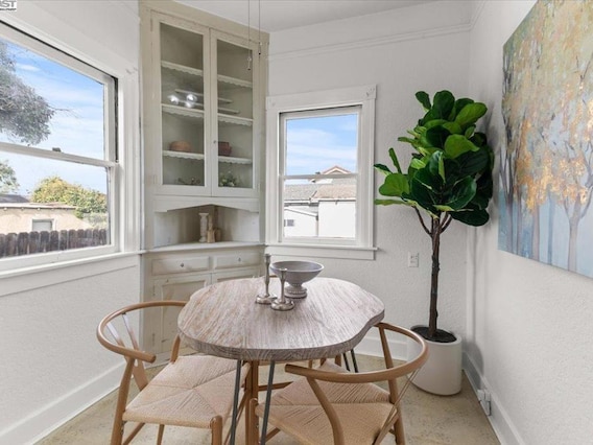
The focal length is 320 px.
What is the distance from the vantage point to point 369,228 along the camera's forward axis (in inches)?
109

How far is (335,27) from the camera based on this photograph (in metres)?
2.81

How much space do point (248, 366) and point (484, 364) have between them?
1.63 metres

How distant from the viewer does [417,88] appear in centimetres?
266

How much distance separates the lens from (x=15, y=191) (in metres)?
1.63

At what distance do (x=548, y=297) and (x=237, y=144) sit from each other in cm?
250

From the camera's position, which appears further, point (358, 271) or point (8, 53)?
point (358, 271)

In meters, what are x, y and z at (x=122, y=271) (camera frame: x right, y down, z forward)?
(-1.27, 0.35, 2.25)

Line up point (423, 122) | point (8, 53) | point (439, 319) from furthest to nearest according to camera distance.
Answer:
1. point (439, 319)
2. point (423, 122)
3. point (8, 53)

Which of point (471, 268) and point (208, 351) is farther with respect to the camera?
point (471, 268)

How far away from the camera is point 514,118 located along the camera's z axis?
1681 millimetres

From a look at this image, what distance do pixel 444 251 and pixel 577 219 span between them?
1.54 meters

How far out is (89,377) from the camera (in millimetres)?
1995

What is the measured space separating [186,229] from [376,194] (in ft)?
5.89

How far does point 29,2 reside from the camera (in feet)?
5.28

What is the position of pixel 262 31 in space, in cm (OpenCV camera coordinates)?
(-32, -176, 292)

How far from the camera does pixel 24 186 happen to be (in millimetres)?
1681

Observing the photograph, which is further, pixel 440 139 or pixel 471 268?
pixel 471 268

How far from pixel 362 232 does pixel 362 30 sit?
1.74 m

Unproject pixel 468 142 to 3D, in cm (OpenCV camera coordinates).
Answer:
(96, -45, 182)

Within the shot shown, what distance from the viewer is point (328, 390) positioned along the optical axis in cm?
134

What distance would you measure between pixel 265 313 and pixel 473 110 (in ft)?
5.74

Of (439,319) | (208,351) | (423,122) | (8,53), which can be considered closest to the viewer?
(208,351)
